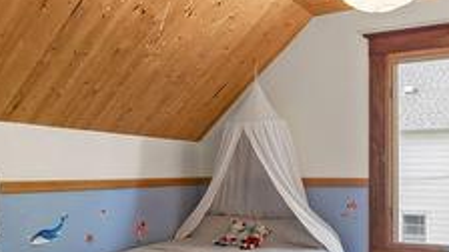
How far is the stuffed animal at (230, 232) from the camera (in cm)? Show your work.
Edge pixels: (240, 218), (219, 246)
True size ≈ 28.8 cm
Size in pixels = √((240 − 219)² + (246 − 218)²) = 35 px
Focal length ≈ 470 px
Depth = focal length × true size ÷ size in pixels = 470 × 28.8 ÷ 35 = 386.7 cm
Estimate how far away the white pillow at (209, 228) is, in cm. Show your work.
Edge pixels: (186, 241), (232, 217)
True size ≈ 45.4 cm
Size in pixels = √((232 − 186)² + (241 − 217)²) = 52 px
Depth = focal length × true size ÷ size in pixels = 470 × 45.4 ÷ 52 = 410.3 cm
